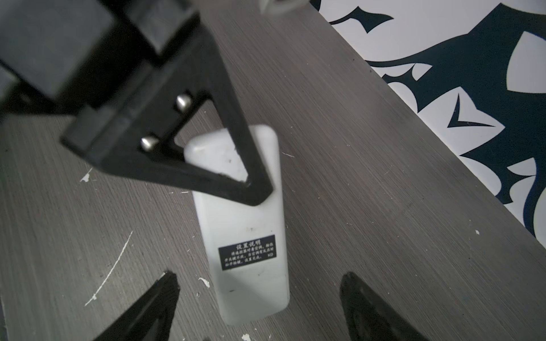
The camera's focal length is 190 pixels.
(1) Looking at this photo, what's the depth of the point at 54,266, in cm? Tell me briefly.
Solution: The point at 54,266 sits 21.6 cm from the camera.
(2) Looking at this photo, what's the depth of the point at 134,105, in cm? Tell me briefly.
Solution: The point at 134,105 sits 7.1 cm from the camera.
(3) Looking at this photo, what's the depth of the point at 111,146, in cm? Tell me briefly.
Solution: The point at 111,146 sits 7.2 cm from the camera.
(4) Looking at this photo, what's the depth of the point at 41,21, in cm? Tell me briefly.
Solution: The point at 41,21 sits 4.6 cm from the camera.
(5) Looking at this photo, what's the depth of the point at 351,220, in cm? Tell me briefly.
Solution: The point at 351,220 sits 30.1 cm from the camera.
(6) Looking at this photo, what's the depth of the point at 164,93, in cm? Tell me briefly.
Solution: The point at 164,93 sits 7.2 cm from the camera.
